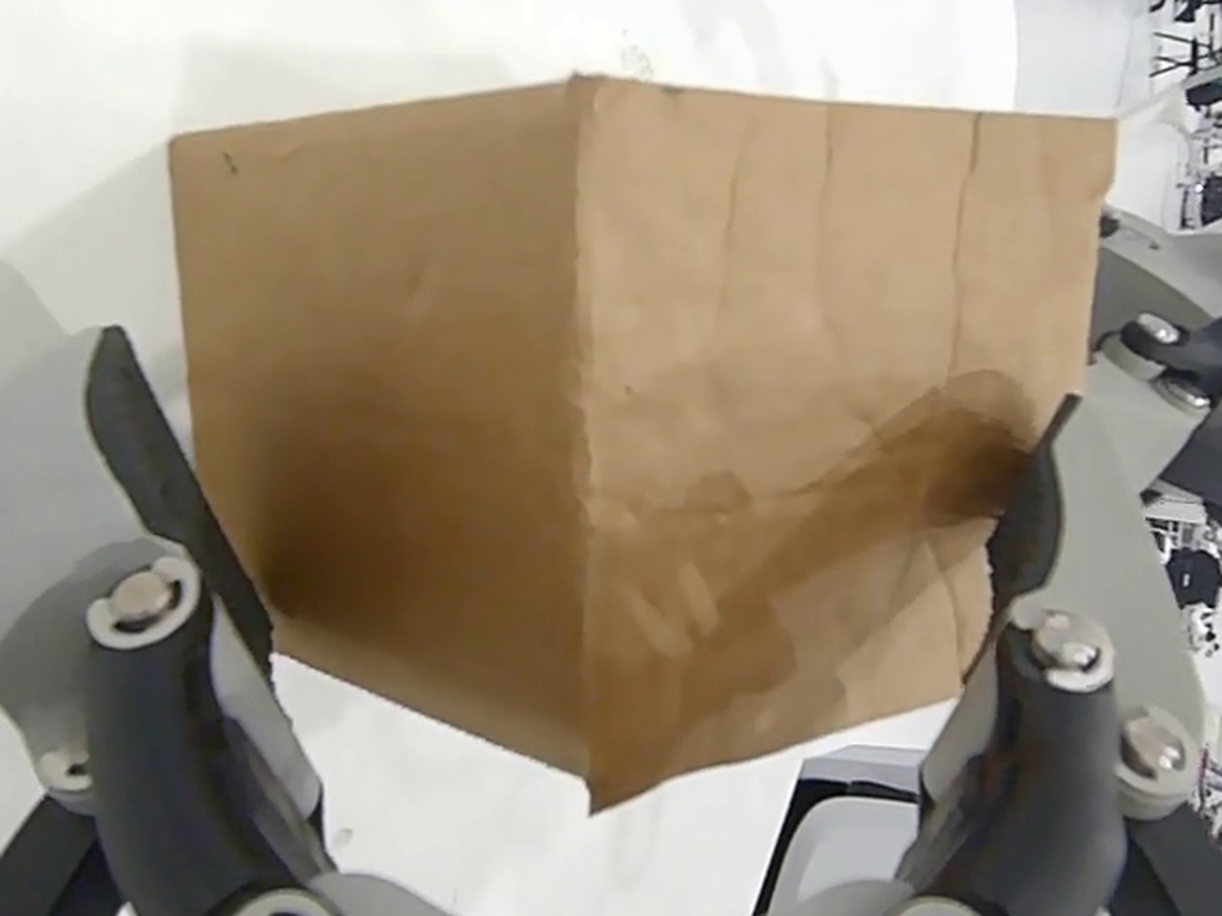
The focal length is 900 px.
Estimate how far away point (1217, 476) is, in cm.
16.3
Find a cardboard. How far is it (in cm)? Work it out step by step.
Position in the image: (616, 428)
Endpoints: (589, 783), (648, 84)
Size in the image = √((648 − 589)² + (783 − 84)²) = 701 px
Physical size ≈ 7.6 cm
Depth = focal length × physical size / size in the image = 900 × 7.6 / 701 = 9.8 cm
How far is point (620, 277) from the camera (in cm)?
9.0
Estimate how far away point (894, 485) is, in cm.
11.9
